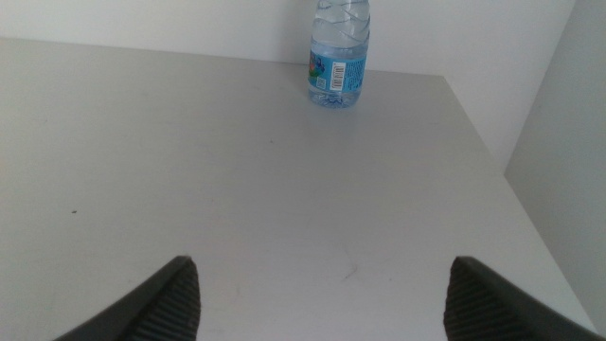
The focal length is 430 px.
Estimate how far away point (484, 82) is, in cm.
64.8
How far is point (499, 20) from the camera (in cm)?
59.4
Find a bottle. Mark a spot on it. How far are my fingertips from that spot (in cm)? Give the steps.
Where the fingertips would meet: at (326, 283), depth ~ 11.9 cm
Bottle: at (342, 22), depth ~ 46.7 cm
Forward = object depth - fingertip depth = 46.7 - 11.9 = 34.8 cm
Right of the fingertips ~ 3.7 cm
Down from the fingertips ~ -19.2 cm
Distance = sqrt(forward**2 + right**2 + down**2) = sqrt(34.8**2 + 3.7**2 + (-19.2)**2) = 39.9 cm
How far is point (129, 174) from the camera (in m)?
0.388
